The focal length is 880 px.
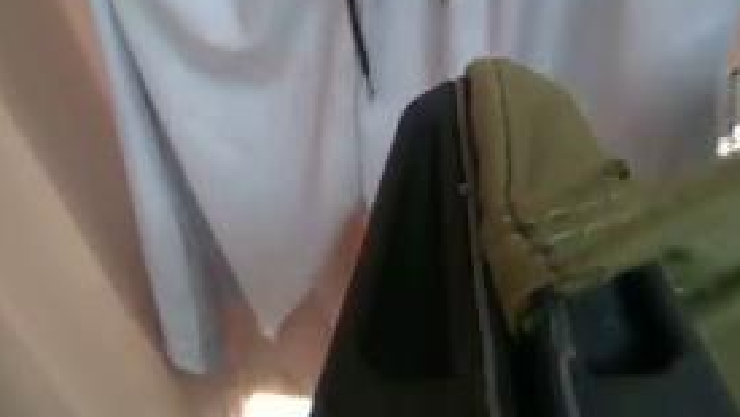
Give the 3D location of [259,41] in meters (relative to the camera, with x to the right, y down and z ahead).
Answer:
(-0.078, -0.121, 0.631)

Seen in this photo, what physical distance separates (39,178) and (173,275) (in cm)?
16.4

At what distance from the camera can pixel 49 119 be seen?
709 mm

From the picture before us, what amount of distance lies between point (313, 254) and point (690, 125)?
0.353 metres

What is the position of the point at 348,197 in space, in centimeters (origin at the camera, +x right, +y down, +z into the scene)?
(-1.5, -1.0, 68.9)

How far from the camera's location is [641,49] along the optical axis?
1.527ft

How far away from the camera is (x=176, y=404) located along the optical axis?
0.980m

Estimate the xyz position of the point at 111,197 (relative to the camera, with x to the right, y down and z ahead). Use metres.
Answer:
(-0.226, -0.011, 0.793)

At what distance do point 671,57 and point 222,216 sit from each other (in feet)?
1.393

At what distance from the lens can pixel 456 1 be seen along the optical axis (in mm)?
510

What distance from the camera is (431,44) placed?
55.3 centimetres

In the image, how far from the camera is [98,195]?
0.778 metres

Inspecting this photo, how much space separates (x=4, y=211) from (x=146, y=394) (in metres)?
0.291

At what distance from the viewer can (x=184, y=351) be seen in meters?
0.890

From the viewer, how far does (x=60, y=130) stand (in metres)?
0.722

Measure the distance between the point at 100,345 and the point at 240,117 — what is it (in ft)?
1.081

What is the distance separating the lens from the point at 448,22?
0.528 meters

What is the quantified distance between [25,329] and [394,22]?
0.516 meters
